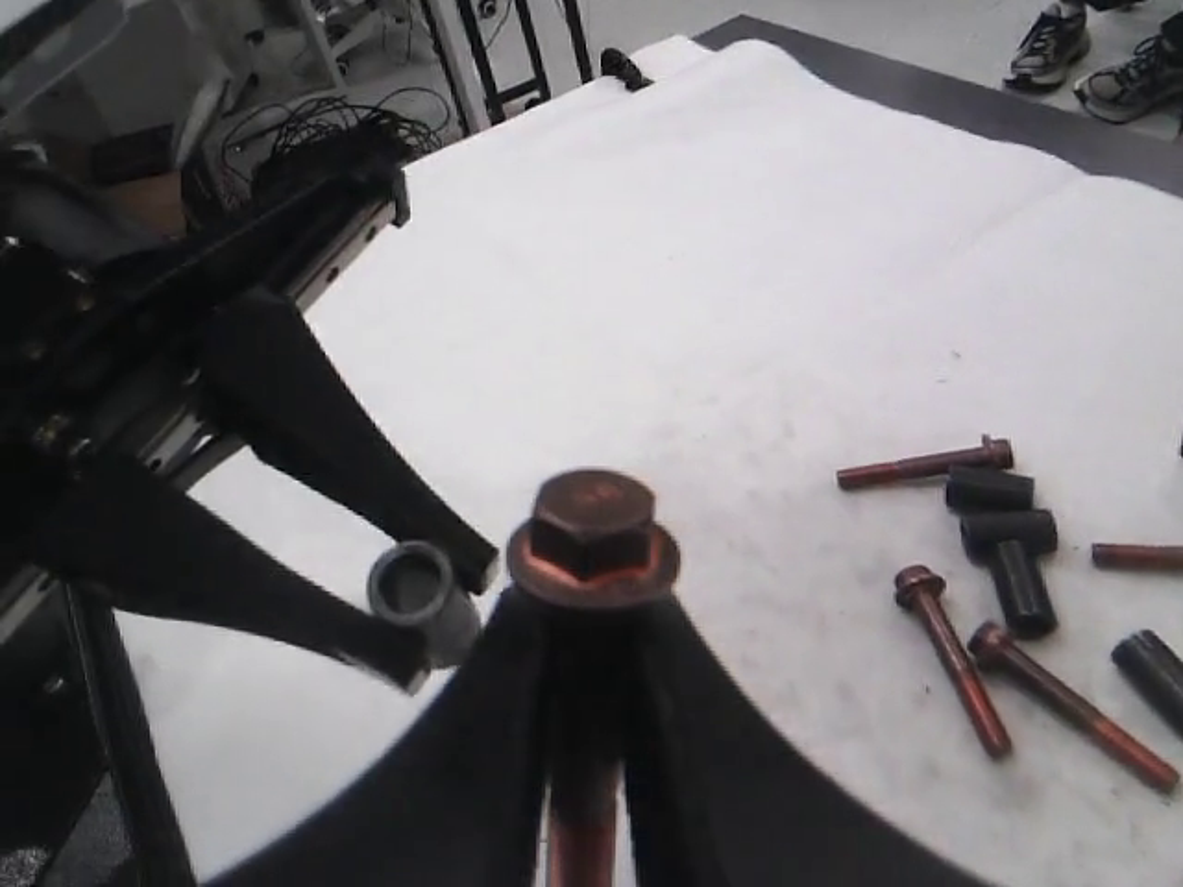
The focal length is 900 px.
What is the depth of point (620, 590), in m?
0.10
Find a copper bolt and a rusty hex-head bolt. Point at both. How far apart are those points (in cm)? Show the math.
Copper bolt: at (917, 586), depth ≈ 36.0 cm
Rusty hex-head bolt: at (588, 549), depth ≈ 9.9 cm
Offset in the image plane ≈ 14.2 cm
Depth offset = 36.0 - 9.9 = 26.1 cm
Straight-line distance = √(offset in the image plane² + depth offset²) = √(14.2² + 26.1²) = 29.7 cm
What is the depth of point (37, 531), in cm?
16.4
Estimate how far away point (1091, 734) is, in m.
0.32
